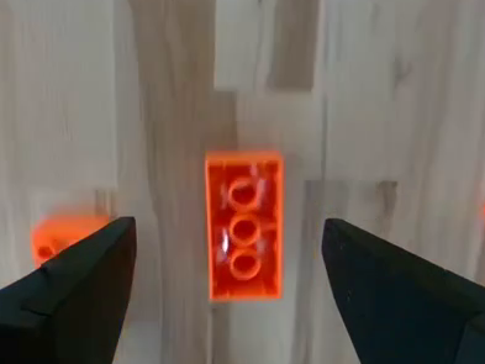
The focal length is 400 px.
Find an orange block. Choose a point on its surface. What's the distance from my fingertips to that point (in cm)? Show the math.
Where the fingertips would meet: at (237, 239), depth ≈ 11.0 cm
Orange block: at (244, 189), depth ≈ 16.5 cm
Forward = object depth − fingertip depth = 16.5 − 11.0 = 5.5 cm
Right of the fingertips ≈ 0.8 cm
Down from the fingertips ≈ -1.1 cm
Distance = √(forward² + right² + down²) = √(5.5² + 0.8² + (-1.1)²) = 5.7 cm
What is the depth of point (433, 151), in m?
0.18
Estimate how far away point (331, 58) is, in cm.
17.3
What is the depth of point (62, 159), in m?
0.18
